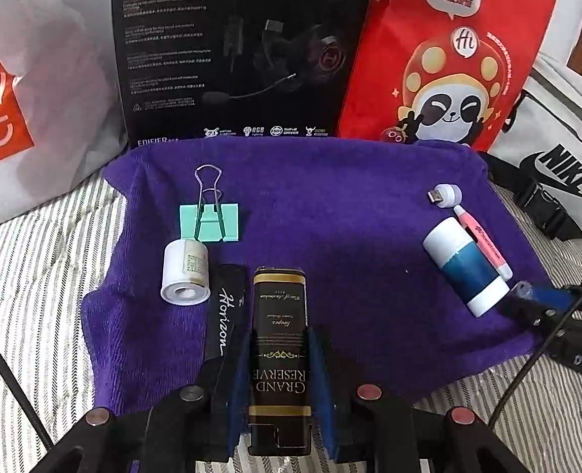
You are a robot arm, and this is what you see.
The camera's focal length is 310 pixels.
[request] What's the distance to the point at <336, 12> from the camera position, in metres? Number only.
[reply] 0.209
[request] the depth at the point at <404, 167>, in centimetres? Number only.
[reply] 28.4
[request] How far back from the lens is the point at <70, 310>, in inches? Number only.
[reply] 6.6
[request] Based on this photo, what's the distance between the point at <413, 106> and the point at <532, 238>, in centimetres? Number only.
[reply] 21.8
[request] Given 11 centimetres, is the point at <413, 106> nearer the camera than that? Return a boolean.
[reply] false
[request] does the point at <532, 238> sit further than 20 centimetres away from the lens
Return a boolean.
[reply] true
